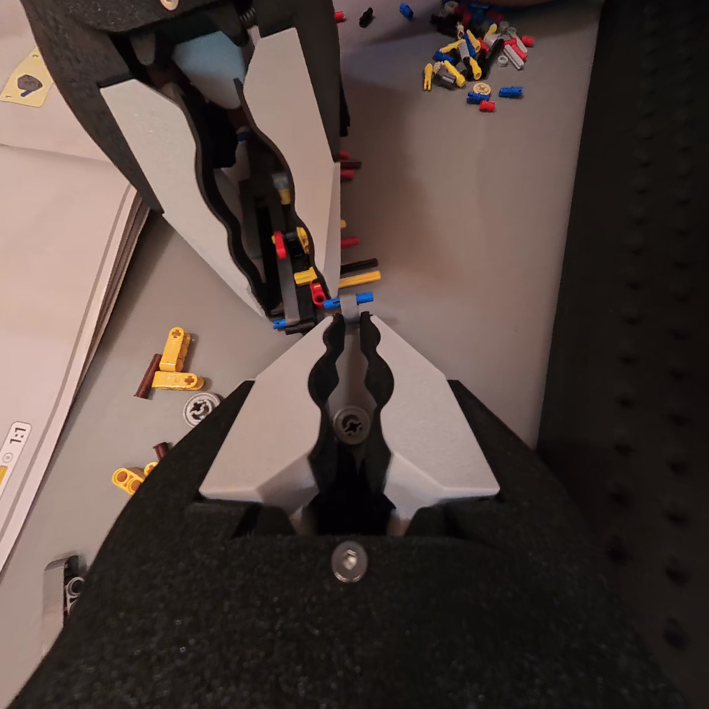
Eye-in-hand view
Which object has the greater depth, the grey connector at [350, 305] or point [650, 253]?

Point [650, 253]

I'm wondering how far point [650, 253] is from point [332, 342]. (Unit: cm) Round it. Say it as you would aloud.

Eighteen centimetres

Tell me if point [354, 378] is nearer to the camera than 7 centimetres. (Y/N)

N

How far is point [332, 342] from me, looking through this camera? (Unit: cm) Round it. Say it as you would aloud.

Twelve centimetres

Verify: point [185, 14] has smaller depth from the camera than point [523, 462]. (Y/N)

N

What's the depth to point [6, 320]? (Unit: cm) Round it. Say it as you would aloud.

Sixteen centimetres

